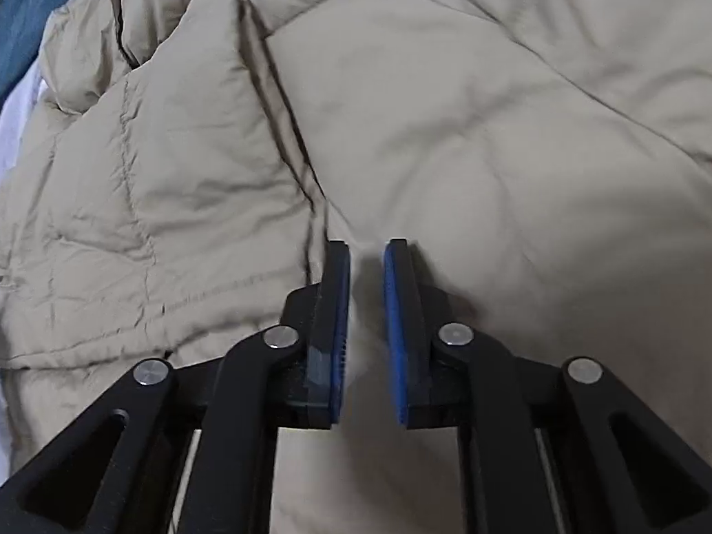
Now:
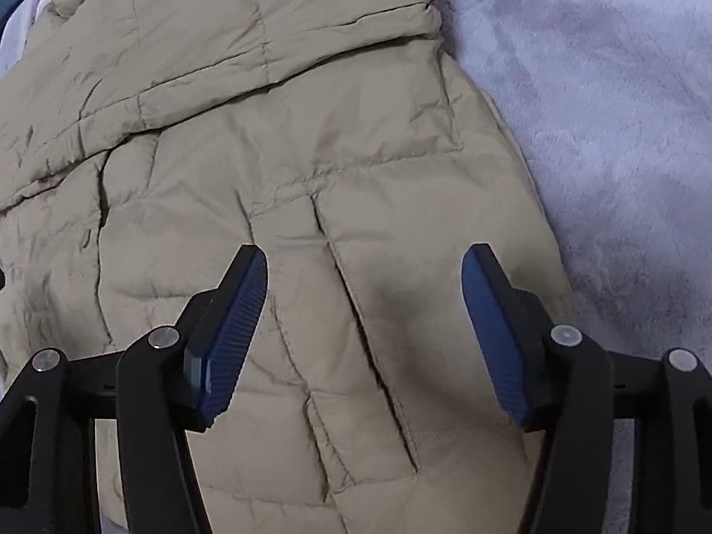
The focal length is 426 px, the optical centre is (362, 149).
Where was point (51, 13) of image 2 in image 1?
[50, 104]
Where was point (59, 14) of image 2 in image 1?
[59, 107]
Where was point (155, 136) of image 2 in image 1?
hidden
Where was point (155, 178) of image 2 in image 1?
hidden
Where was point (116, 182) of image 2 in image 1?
hidden
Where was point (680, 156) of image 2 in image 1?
out of view
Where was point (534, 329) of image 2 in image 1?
on the gripper
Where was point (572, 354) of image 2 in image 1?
on the gripper
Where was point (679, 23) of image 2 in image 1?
out of view
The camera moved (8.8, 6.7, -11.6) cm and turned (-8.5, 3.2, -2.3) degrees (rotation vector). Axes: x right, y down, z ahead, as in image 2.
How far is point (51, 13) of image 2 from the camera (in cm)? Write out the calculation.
Match in image 1: (50, 104)
Lens distortion: too large to triangulate
Estimated depth: about 36.4 cm
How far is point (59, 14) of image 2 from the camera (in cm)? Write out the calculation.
Match in image 1: (59, 107)
Lens distortion: too large to triangulate
Estimated depth: about 35.3 cm
